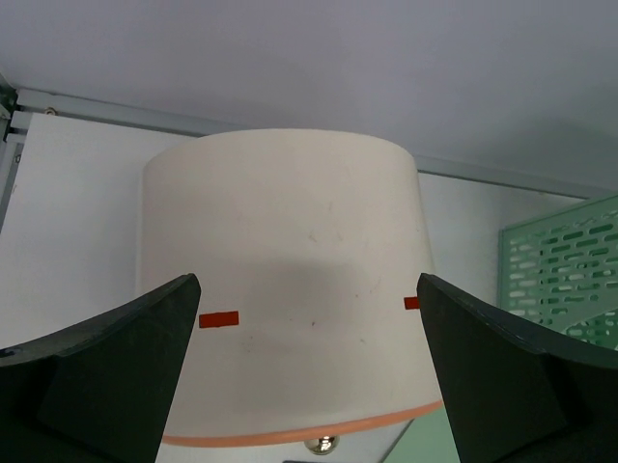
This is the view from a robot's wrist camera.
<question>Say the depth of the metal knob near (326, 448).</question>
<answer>About 8.5 in</answer>
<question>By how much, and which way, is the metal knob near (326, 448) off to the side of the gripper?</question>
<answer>Right 0.4 in</answer>
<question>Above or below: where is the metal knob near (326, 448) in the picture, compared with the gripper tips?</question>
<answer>Below</answer>
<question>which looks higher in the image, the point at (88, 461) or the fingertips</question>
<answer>The fingertips</answer>
